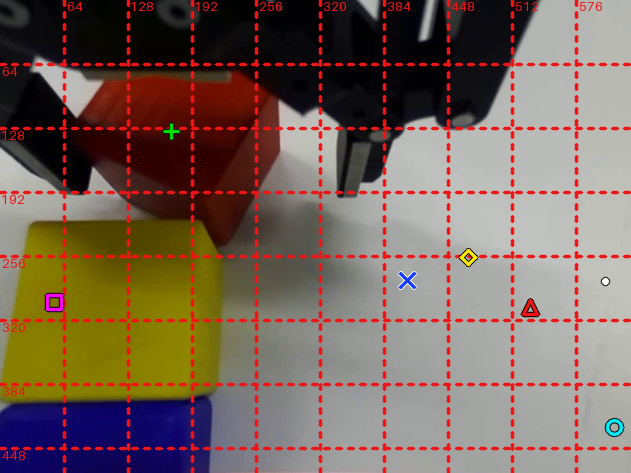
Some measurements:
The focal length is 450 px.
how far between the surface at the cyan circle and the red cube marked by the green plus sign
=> About 0.188 meters.
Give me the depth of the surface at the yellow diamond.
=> About 0.185 meters.
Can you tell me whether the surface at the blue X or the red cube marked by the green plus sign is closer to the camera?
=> The red cube marked by the green plus sign.
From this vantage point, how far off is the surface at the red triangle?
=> About 0.180 meters.
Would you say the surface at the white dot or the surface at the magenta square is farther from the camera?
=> The surface at the white dot.
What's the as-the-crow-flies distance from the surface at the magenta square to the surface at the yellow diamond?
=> About 0.148 meters.
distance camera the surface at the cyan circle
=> About 0.169 meters.
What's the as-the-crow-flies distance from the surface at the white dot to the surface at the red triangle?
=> About 0.035 meters.
